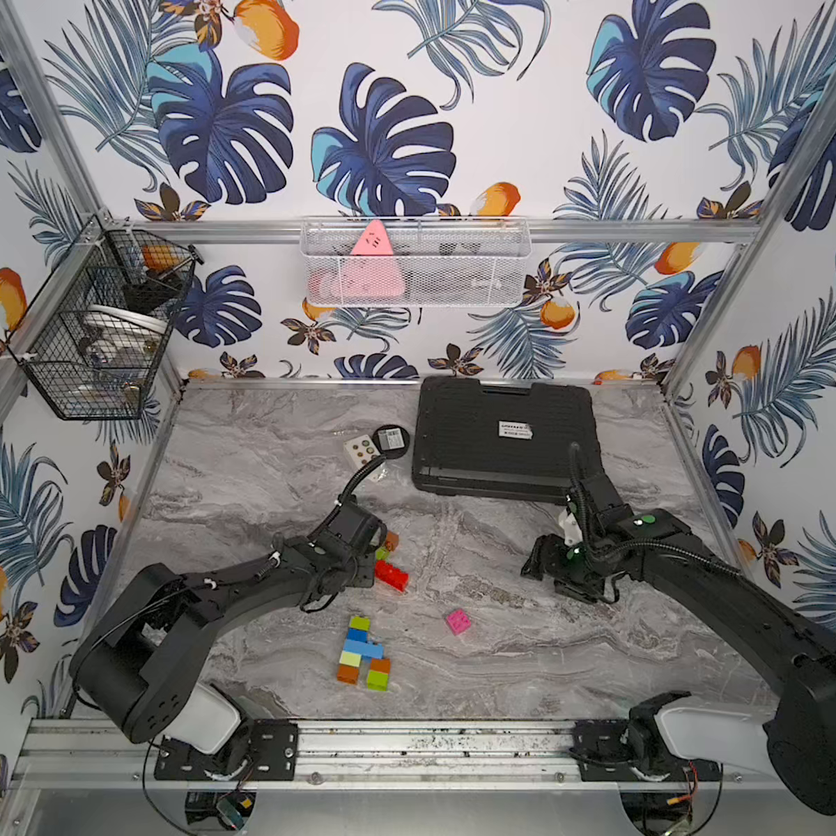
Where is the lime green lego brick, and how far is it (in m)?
(377, 681), 0.808 m
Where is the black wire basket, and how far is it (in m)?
(90, 343), 0.848 m
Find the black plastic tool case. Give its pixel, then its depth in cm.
(466, 437), 105.2 cm
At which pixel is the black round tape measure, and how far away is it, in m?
(391, 440), 1.113 m
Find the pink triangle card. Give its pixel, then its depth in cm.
(370, 272), 92.5 cm
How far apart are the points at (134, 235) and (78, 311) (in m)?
0.199
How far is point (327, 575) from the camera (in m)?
0.661
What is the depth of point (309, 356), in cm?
123.1
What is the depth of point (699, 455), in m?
1.172
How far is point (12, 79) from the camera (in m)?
0.754
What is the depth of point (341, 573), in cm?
69.0
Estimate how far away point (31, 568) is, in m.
0.791
